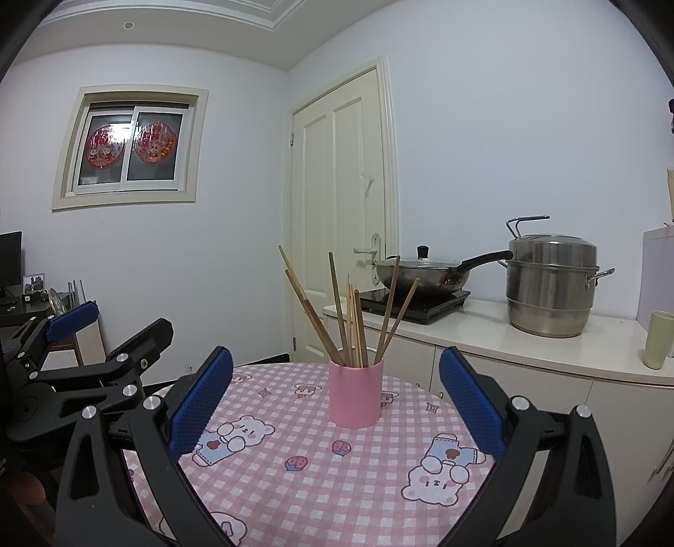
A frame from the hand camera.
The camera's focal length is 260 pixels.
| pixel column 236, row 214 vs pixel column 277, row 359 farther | pixel column 277, row 359 |
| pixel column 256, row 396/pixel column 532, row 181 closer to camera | pixel column 256, row 396 |
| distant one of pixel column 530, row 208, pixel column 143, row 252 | pixel column 143, row 252 |
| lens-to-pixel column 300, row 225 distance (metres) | 1.74 |
